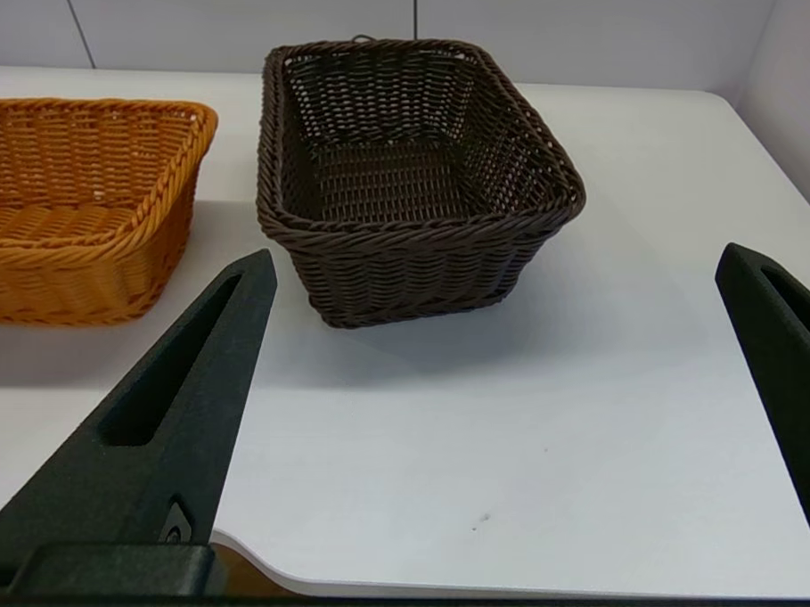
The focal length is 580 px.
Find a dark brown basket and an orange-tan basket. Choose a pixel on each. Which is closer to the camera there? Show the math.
Dark brown basket: pixel (414, 174), depth ≈ 53.7 cm
Orange-tan basket: pixel (21, 200), depth ≈ 47.4 cm
Compare the depths: 47.4 < 53.7
Answer: orange-tan basket
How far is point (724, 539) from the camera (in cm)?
27.7
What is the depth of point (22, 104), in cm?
44.2
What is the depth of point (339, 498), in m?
0.291
